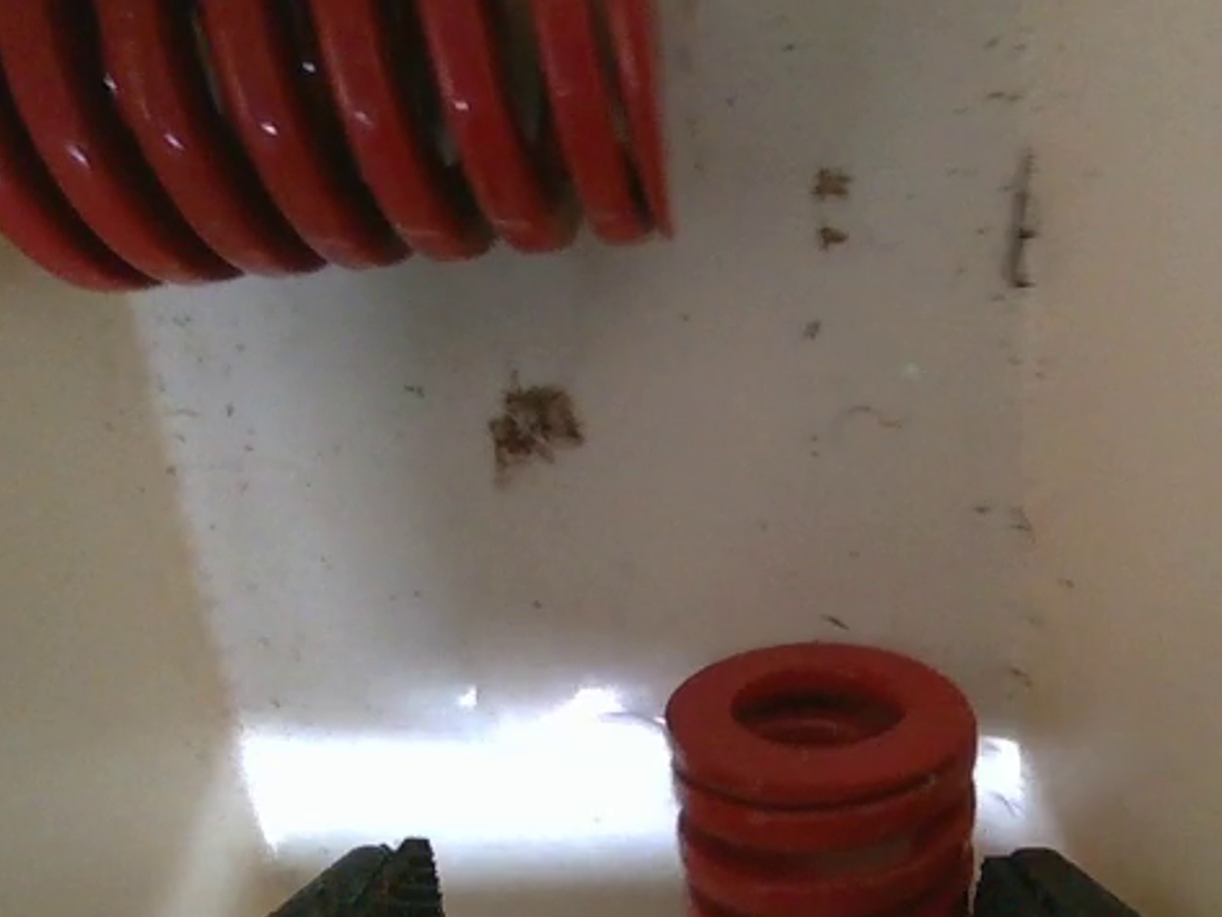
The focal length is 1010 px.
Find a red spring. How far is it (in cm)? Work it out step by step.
Position in the image: (824, 757)
Edges: (689, 902), (966, 902)
Apparent size = 966 − 689 = 277 px
True size ≈ 2.5 cm
Distance from the camera = focal length × true size ÷ apparent size = 1010 × 2.5 ÷ 277 = 9.1 cm
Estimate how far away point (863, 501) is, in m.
0.108
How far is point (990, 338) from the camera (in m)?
0.103
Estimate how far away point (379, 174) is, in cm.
7.9
